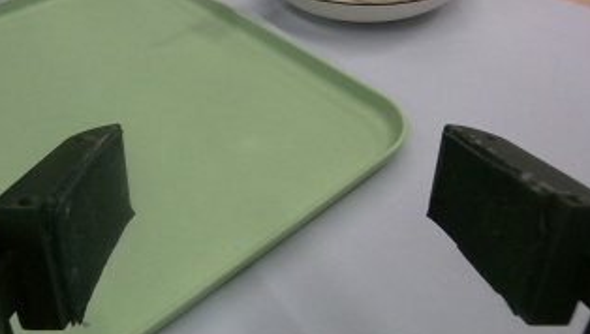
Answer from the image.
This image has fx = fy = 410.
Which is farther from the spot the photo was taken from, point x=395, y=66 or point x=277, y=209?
point x=395, y=66

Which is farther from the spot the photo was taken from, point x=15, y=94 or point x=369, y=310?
point x=15, y=94

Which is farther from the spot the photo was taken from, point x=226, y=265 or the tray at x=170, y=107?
the tray at x=170, y=107

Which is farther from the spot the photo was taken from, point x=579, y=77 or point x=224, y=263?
point x=579, y=77

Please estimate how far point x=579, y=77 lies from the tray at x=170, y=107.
26.8 centimetres

